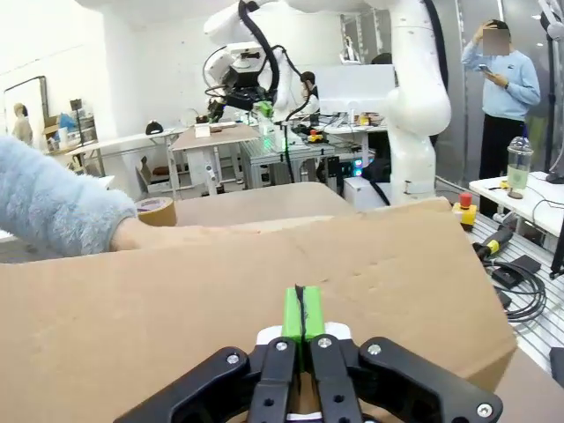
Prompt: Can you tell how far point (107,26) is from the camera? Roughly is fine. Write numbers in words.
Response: two hundred seventy-two centimetres

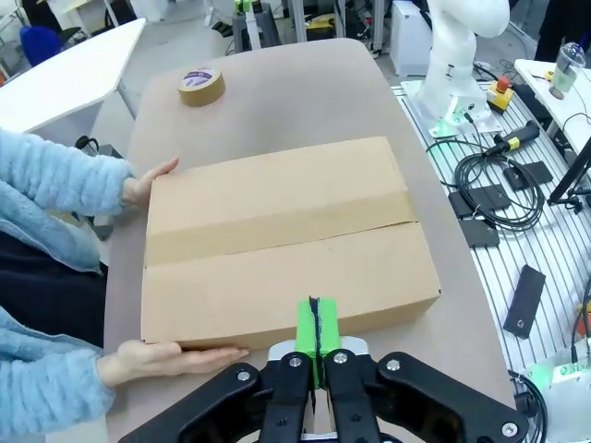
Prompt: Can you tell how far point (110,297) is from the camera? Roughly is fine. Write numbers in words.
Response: forty-nine centimetres

